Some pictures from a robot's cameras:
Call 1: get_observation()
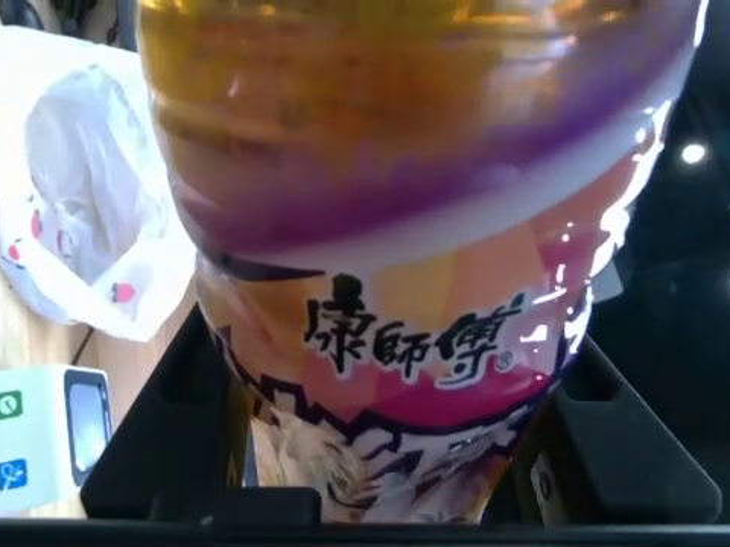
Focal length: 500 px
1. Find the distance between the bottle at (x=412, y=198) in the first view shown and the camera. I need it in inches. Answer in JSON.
{"value_in": 2.1}
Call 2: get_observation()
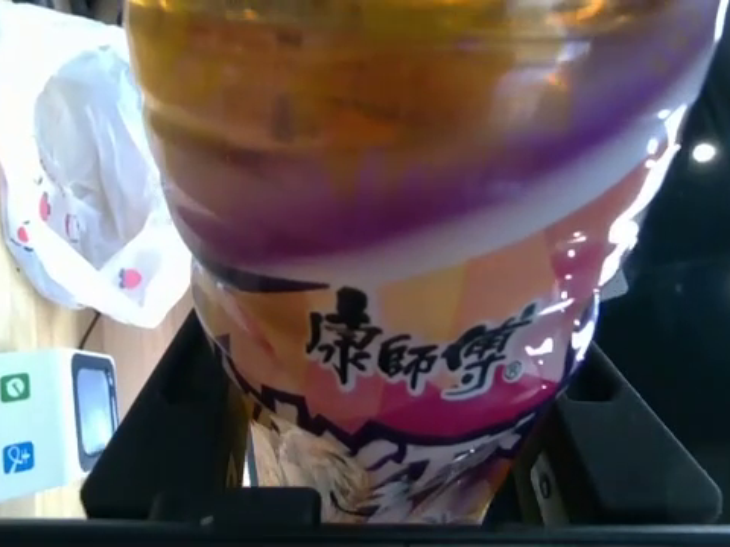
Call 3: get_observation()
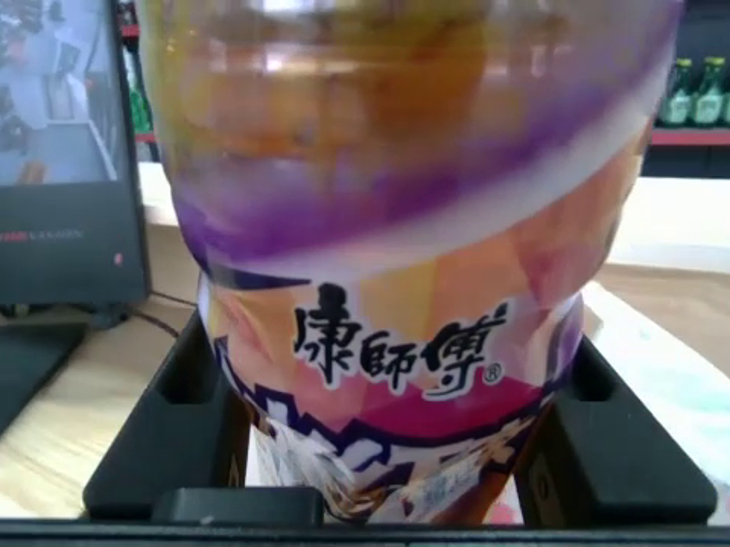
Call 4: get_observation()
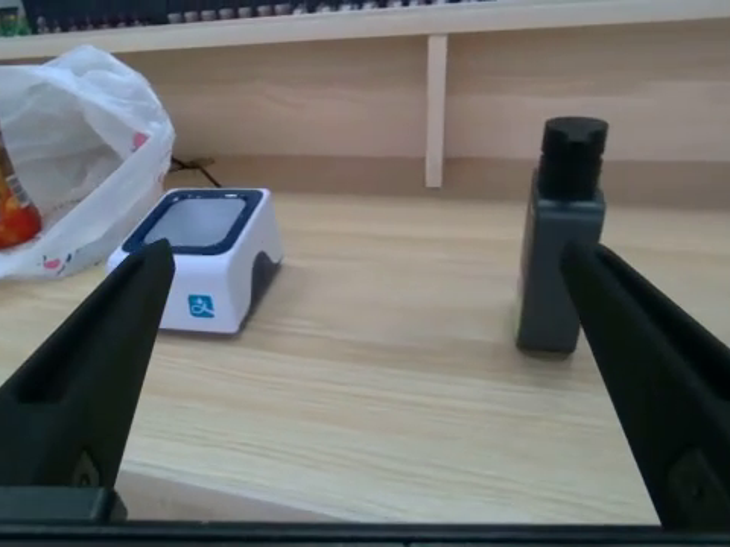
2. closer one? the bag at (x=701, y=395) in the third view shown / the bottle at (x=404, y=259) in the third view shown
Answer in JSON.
{"value": "bottle"}
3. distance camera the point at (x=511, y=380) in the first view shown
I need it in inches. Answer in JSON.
{"value_in": 2.8}
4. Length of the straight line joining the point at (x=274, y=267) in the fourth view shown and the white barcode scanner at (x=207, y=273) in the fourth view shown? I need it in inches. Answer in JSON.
{"value_in": 3.6}
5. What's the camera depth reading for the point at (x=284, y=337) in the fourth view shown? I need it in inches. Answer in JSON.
{"value_in": 13.7}
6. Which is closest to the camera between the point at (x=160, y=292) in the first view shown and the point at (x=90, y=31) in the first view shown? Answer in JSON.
{"value": "point at (x=160, y=292) in the first view shown"}
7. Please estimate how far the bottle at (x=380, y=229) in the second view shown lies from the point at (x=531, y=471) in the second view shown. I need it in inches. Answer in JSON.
{"value_in": 2.3}
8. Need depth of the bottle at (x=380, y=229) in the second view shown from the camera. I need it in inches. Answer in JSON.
{"value_in": 2.1}
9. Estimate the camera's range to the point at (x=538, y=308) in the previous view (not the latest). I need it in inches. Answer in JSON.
{"value_in": 2.6}
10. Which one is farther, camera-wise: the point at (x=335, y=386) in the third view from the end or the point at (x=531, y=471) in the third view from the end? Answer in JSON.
{"value": "point at (x=531, y=471) in the third view from the end"}
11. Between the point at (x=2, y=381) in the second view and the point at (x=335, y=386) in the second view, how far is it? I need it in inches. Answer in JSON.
{"value_in": 14.0}
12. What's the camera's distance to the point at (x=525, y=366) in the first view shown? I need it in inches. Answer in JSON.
{"value_in": 2.8}
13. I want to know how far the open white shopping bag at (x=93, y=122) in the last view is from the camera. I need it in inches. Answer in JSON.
{"value_in": 21.1}
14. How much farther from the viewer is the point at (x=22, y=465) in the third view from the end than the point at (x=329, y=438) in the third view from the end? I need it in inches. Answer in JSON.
{"value_in": 9.5}
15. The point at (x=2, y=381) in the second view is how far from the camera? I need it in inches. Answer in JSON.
{"value_in": 12.6}
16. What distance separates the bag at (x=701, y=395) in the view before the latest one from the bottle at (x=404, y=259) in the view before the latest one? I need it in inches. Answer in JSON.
{"value_in": 9.8}
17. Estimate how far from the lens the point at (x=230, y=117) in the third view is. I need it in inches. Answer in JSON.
{"value_in": 2.0}
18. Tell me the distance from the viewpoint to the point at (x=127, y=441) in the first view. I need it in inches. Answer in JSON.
{"value_in": 2.8}
